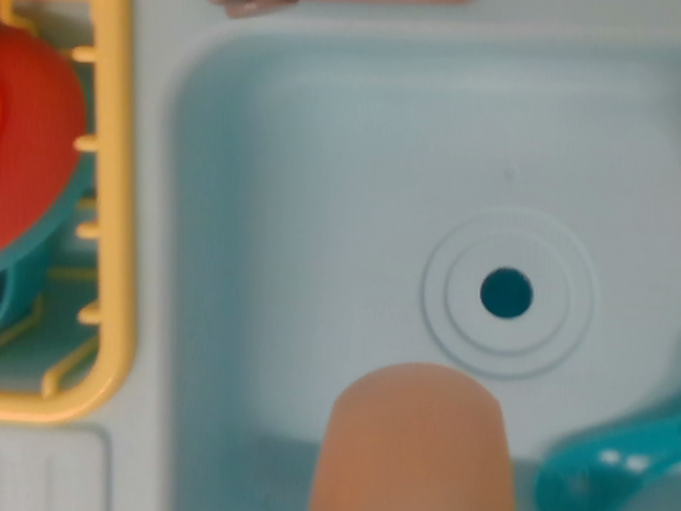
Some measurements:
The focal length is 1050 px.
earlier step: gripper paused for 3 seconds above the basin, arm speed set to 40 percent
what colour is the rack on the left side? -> yellow
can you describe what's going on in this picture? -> it's a close view looking down into a pale blue toy sink with a round drain. a yellow rack holding red and teal items sits on the left, and a shiny teal object is at the lower right. a tan, rounded thing pokes in from the bottom edge.
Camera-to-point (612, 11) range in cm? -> roughly 27.9 centimeters
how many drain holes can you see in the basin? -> there is one drain hole.
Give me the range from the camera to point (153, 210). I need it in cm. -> roughly 31.0 centimeters
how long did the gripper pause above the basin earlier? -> it paused for 3 seconds.
